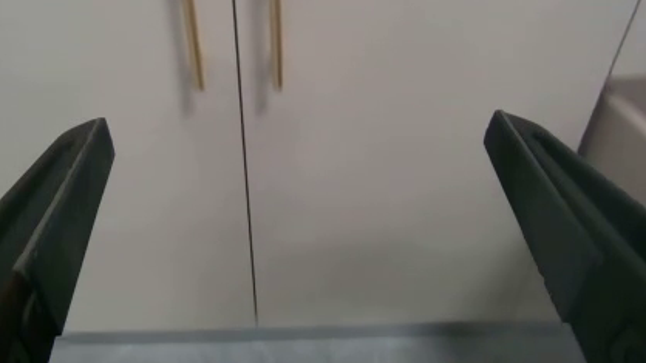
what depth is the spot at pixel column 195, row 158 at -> It's about 0.579 metres away.
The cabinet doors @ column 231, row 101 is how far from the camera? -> 0.534 metres.
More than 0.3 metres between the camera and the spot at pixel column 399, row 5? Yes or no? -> Yes.
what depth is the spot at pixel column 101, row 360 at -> I'd say 0.844 metres.
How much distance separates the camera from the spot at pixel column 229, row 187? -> Its depth is about 0.615 metres.
